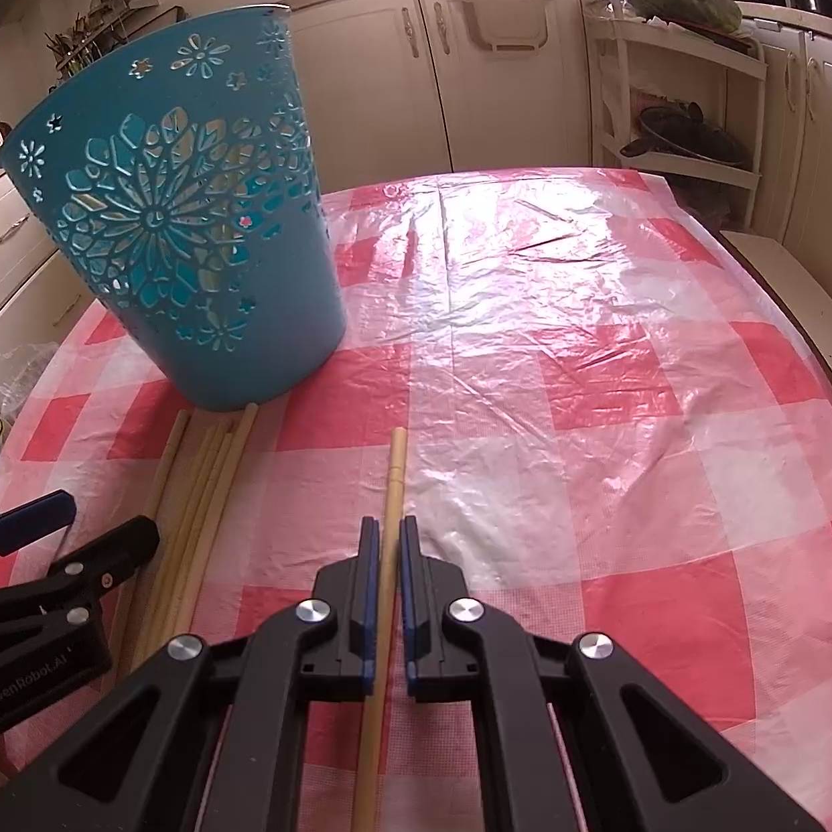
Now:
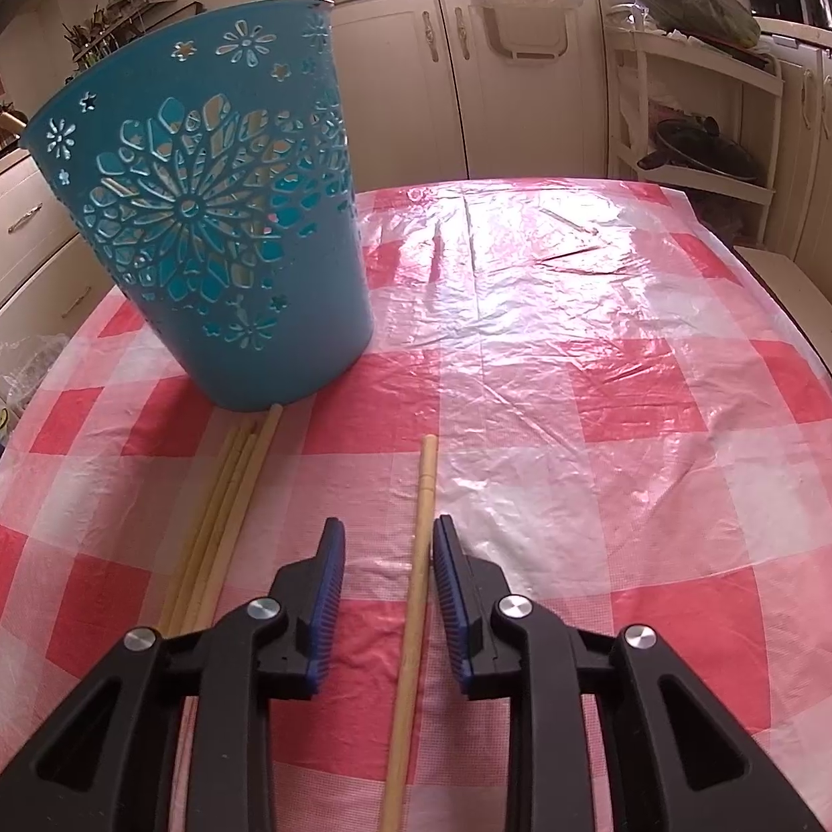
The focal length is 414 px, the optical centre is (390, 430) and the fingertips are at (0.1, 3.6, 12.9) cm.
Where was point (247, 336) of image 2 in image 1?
[219, 338]
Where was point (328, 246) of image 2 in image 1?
[294, 247]
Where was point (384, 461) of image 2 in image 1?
[355, 454]
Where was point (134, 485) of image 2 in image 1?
[120, 487]
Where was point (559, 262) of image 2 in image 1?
[533, 252]
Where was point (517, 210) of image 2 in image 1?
[492, 202]
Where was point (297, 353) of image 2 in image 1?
[268, 352]
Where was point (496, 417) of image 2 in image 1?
[465, 408]
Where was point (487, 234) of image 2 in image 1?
[461, 227]
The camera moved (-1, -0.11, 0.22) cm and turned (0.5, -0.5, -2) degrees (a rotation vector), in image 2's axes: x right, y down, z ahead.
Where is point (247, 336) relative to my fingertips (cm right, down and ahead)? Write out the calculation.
Same point in image 1: (219, 338)
Lens distortion: too large to triangulate
Estimated depth ≈ 14.9 cm
Right of the camera ≈ -5.5 cm
Down from the camera ≈ -3.6 cm
From the fingertips = (right, down, depth) − fingertips = (-5.5, -3.6, 14.9) − (0.1, 3.6, 12.9) = (-5.6, -7.2, 2.0) cm
Between the fingers? no
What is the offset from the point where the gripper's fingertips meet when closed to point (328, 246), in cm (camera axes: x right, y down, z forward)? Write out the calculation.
Same point in image 1: (294, 247)
Lens distortion: too large to triangulate
Estimated depth ≈ 14.3 cm
Right of the camera ≈ -2.3 cm
Down from the camera ≈ -6.9 cm
From the fingertips = (right, down, depth) − fingertips = (-2.3, -6.9, 14.3) − (0.1, 3.6, 12.9) = (-2.4, -10.5, 1.4) cm
Between the fingers? no
